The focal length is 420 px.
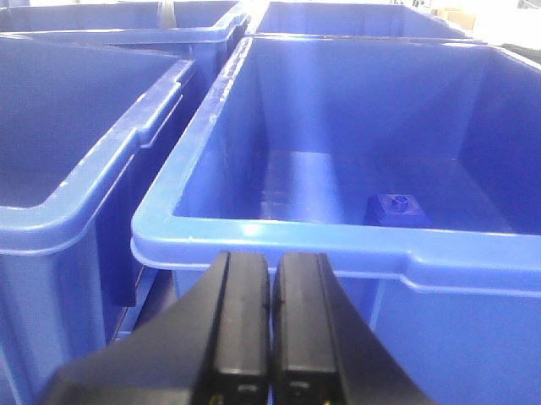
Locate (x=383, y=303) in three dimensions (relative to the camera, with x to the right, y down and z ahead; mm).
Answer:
(56, 54, 191)

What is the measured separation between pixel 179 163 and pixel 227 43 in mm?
322

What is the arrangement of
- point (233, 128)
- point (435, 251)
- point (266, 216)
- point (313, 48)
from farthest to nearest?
point (313, 48)
point (266, 216)
point (233, 128)
point (435, 251)

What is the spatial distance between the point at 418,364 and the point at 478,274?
72 millimetres

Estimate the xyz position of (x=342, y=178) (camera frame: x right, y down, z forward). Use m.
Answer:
(0.113, -0.008, 0.576)

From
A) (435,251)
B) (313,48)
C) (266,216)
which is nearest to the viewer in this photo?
(435,251)

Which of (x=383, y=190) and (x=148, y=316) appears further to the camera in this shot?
(x=383, y=190)

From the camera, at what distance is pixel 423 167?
2.002ft

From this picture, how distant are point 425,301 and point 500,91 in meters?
0.443

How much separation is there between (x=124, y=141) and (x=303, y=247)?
0.146 metres

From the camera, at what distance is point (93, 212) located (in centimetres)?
20.8

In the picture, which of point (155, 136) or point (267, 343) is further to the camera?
point (155, 136)

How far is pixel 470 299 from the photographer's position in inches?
7.28

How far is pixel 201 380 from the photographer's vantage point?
0.063m

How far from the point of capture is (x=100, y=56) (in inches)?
18.64

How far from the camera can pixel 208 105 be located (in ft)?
1.050

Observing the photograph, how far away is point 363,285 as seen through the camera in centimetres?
19.0

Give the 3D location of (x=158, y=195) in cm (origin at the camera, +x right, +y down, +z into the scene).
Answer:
(-4.9, 0.5, 20.1)

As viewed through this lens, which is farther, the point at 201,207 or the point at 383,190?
the point at 383,190

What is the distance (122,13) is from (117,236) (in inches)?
25.83

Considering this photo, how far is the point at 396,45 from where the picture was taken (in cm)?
56.9

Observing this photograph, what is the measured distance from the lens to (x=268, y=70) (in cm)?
58.9
